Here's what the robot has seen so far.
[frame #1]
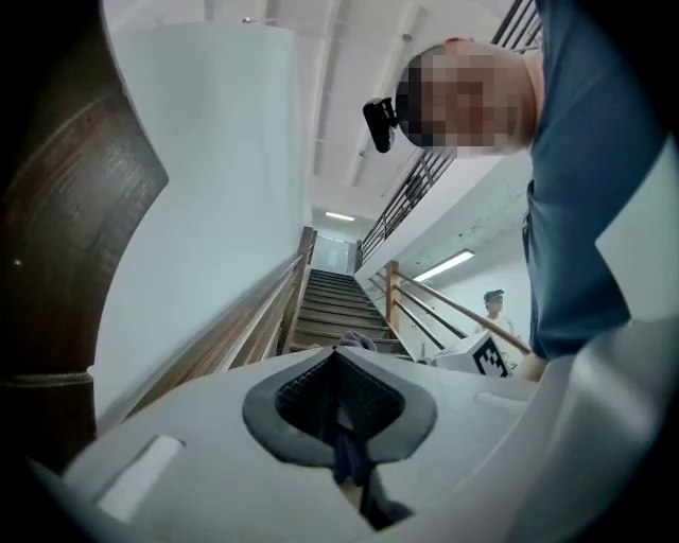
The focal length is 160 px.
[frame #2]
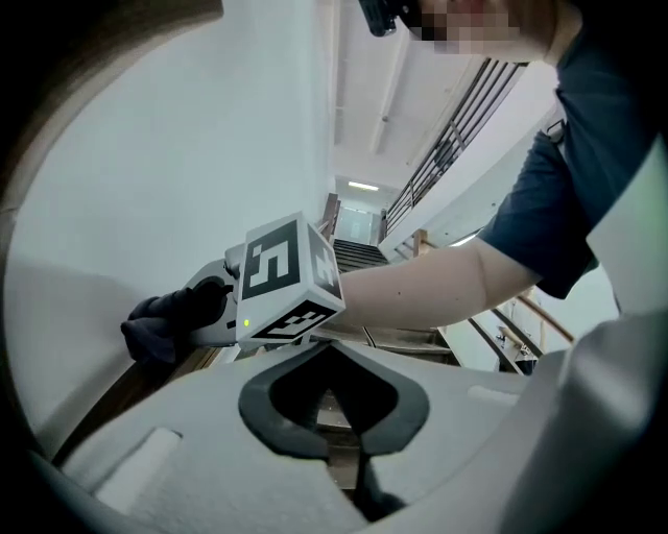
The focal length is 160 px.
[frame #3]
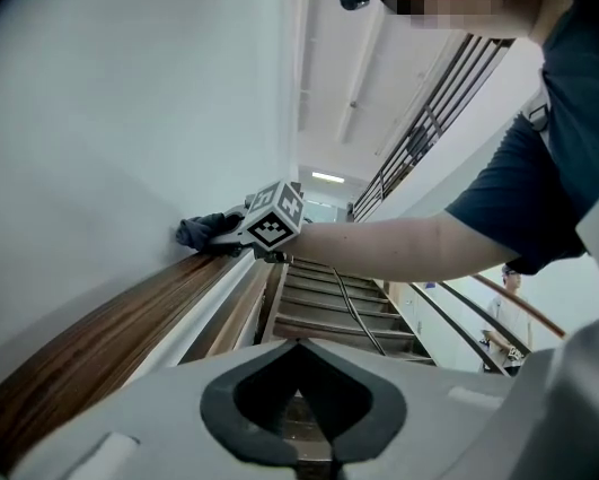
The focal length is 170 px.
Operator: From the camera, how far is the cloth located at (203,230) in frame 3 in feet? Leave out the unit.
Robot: 0.9
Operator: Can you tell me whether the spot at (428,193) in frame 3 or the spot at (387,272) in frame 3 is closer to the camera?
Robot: spot at (387,272) in frame 3
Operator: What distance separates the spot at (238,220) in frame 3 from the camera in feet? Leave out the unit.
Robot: 1.0
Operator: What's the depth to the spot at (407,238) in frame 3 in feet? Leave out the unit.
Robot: 0.8
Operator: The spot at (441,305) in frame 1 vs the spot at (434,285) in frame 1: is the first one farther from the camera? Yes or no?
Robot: No
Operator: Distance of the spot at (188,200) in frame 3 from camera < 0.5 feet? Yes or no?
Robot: No
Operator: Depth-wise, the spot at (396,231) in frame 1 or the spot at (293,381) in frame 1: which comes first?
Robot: spot at (293,381) in frame 1
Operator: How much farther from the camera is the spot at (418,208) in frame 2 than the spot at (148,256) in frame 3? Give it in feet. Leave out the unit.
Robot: 6.1
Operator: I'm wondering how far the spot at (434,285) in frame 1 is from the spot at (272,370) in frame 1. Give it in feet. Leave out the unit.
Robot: 11.1
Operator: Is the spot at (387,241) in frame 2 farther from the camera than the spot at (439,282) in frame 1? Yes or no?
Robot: Yes
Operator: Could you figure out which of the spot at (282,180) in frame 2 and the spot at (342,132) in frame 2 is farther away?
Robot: spot at (342,132) in frame 2
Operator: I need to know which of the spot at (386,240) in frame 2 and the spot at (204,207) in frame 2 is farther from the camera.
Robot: spot at (386,240) in frame 2
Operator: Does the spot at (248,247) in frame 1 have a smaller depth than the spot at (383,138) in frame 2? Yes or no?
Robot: Yes
